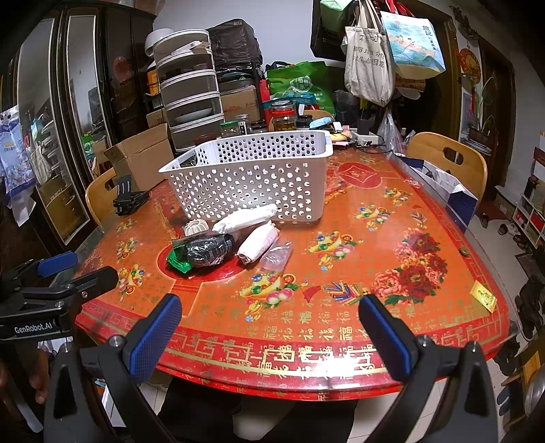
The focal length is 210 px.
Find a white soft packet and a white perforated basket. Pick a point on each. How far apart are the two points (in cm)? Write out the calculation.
White soft packet: pixel (241, 219), depth ≈ 30.5 cm
White perforated basket: pixel (281, 168), depth ≈ 27.9 cm
Offset in the image plane ≈ 9.0 cm
Depth offset = 30.5 - 27.9 = 2.6 cm
Distance = √(offset in the image plane² + depth offset²) = √(9.0² + 2.6²) = 9.4 cm
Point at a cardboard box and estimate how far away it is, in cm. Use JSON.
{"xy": [144, 153], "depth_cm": 56.6}
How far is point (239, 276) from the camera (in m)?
0.283
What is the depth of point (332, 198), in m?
0.411
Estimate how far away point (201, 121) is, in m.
0.687
